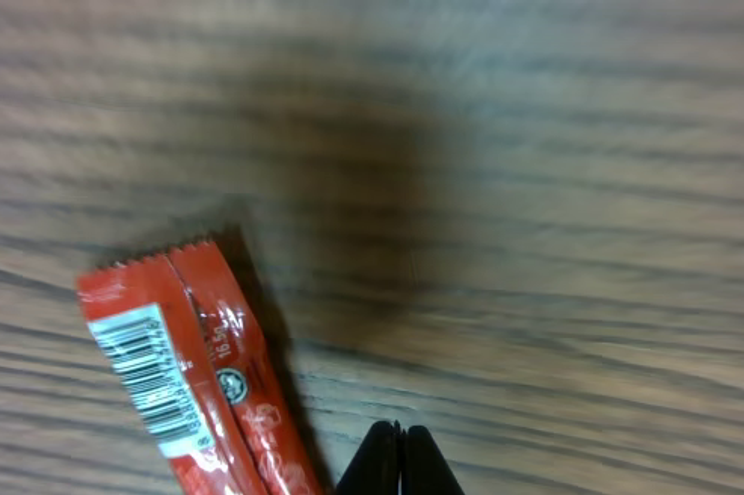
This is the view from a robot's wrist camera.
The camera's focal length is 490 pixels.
[request] how to center the jaws on the packet @ (172, 325)? left or right, up or down, how much
a: 4.4 cm to the left / 2.3 cm down
b: 4.4 cm to the right / 2.3 cm down
c: 4.4 cm to the left / 2.3 cm up
d: 4.4 cm to the right / 2.3 cm up
[reply] c
[request] Along the tool's pointing axis, how far past the tip is the packet @ (172, 325)?
[reply] 0.8 cm
